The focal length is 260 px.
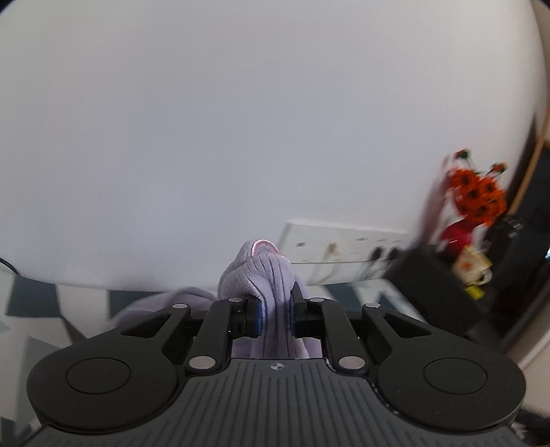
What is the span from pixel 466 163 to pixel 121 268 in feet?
2.944

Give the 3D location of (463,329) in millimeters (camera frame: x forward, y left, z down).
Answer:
(487, -481, 253)

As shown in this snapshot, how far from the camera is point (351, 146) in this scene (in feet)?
1.355

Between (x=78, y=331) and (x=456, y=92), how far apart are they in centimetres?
90.4

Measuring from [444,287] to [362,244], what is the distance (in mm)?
273

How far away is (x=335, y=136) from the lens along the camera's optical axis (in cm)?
39.0

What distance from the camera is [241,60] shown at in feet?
0.878

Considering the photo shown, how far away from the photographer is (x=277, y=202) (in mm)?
409

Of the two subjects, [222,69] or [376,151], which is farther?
[376,151]

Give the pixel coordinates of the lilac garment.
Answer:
(262, 275)

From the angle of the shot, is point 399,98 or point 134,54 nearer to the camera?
point 134,54

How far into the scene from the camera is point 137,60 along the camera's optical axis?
0.703 feet

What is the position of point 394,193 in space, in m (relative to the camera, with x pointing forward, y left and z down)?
(0.533, -0.269, -0.081)

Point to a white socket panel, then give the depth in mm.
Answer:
(340, 248), 539 mm

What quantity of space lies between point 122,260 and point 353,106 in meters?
0.437

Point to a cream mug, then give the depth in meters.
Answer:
[473, 266], 0.518 meters

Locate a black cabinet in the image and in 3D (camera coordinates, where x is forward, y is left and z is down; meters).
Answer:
(437, 292), at (0.572, -0.432, 0.168)

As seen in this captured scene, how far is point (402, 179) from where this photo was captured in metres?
0.522

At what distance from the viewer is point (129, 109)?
0.244m

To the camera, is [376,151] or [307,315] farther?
[376,151]

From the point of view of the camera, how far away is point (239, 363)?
6.2 centimetres
